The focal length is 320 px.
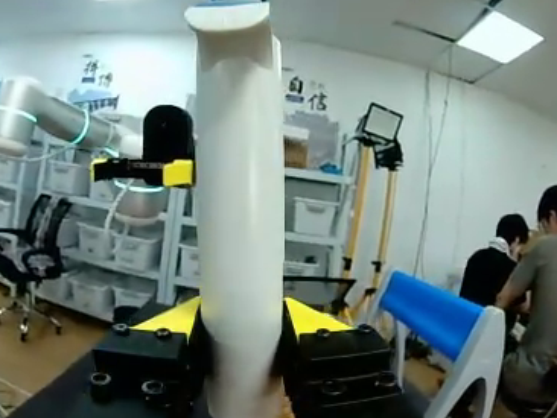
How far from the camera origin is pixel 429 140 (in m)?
2.73

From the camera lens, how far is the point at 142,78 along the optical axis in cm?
257.2

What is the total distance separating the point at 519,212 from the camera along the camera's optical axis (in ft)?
9.17

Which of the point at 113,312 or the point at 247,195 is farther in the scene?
the point at 113,312

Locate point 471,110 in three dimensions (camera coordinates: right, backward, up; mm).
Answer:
(2010, -2770, 961)

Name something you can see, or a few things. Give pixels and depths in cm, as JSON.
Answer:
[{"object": "white tapered pipette", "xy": [239, 212], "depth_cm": 8.2}]

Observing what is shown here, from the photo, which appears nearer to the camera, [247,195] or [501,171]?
[247,195]

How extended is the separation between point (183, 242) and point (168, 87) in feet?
4.62

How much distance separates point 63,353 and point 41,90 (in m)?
1.71

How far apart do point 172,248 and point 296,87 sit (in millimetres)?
1686

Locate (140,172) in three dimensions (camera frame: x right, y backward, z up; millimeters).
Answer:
(-182, -397, 47)

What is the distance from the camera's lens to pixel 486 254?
1.52 metres

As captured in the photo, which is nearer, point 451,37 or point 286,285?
point 286,285

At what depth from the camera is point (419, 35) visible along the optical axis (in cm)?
219.0

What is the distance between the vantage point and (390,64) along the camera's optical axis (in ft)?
8.91

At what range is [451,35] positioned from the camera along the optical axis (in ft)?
6.76

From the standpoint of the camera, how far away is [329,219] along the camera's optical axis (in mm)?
2123

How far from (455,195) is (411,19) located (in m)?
1.64
